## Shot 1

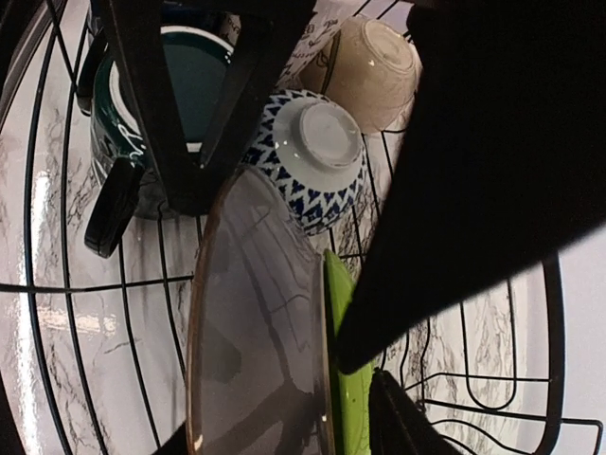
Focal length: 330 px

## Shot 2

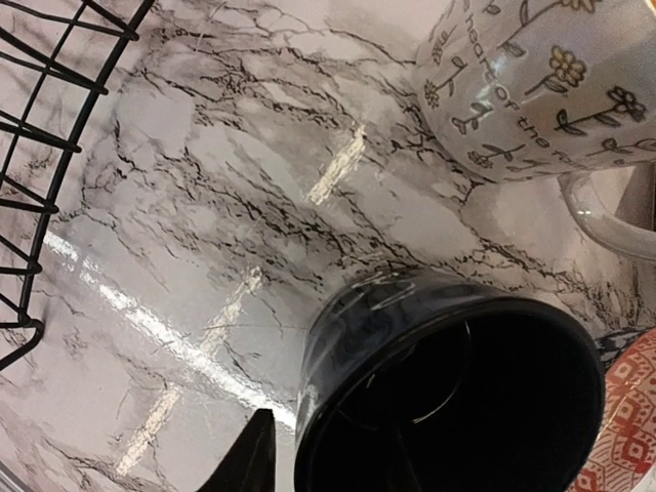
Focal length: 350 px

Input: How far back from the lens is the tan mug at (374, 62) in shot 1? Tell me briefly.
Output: Close to 0.236m.
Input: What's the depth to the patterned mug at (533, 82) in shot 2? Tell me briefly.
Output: Roughly 0.072m from the viewpoint.
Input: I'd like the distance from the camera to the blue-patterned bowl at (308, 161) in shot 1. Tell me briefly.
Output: About 0.200m from the camera.
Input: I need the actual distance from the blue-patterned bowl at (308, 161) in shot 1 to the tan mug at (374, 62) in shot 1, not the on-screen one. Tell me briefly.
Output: Around 0.114m.
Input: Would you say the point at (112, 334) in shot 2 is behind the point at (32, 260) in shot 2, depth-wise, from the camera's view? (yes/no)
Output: Yes.
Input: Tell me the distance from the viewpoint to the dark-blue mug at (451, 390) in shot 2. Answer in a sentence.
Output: It's 0.149m away.
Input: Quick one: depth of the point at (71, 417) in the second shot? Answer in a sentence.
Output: I'd estimate 0.145m.
